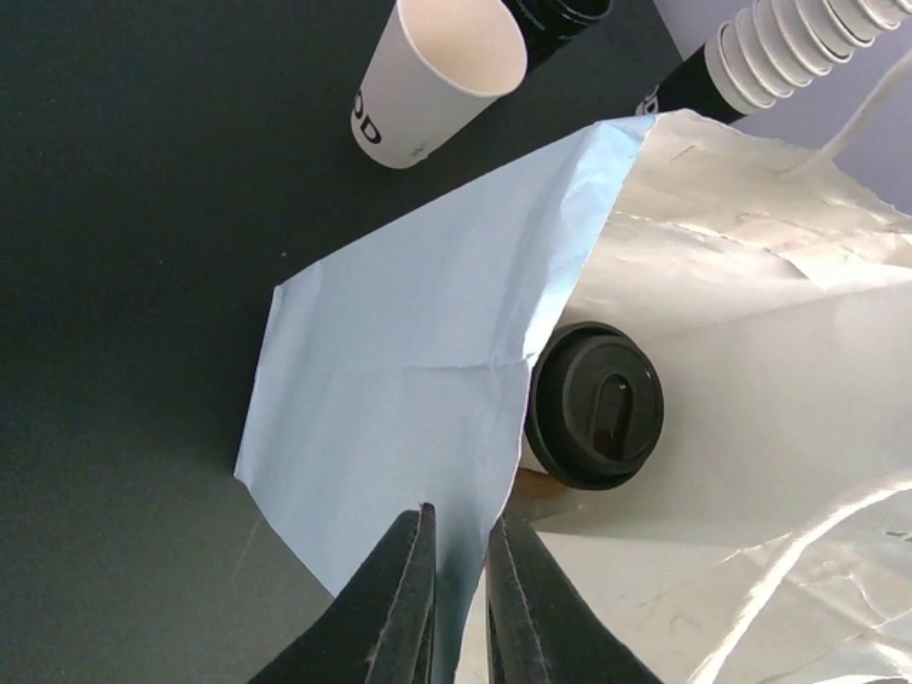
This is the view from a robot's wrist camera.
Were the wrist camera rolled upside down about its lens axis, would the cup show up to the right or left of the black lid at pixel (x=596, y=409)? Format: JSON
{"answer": "right"}
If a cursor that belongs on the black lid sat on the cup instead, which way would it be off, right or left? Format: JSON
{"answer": "left"}
